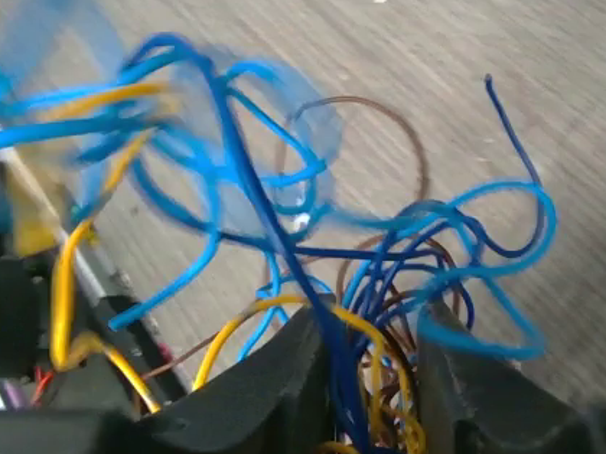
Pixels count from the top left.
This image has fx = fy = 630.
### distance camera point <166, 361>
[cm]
29.6 cm

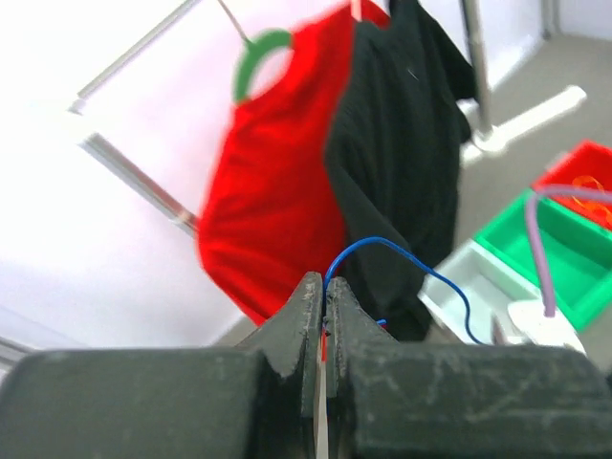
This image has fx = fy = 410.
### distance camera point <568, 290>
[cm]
57.6 cm

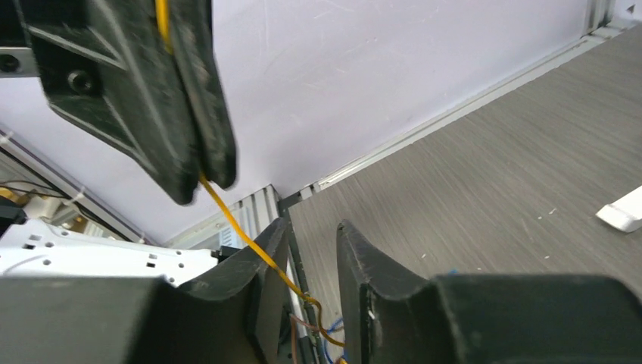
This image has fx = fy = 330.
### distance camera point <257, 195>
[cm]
69.5 cm

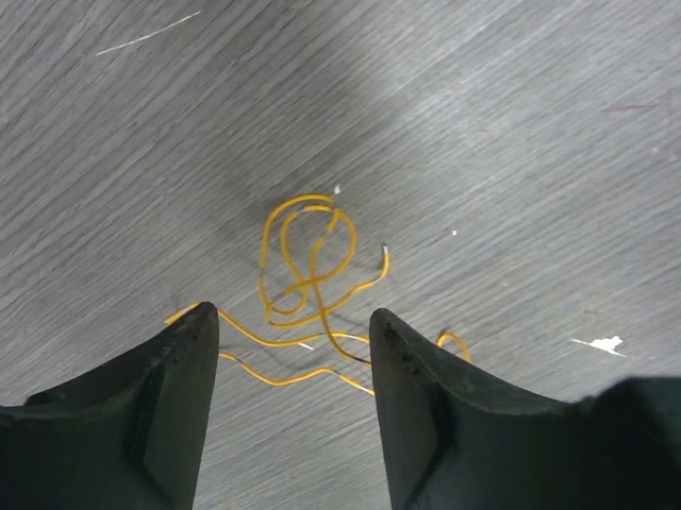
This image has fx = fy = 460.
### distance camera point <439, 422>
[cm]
7.7 cm

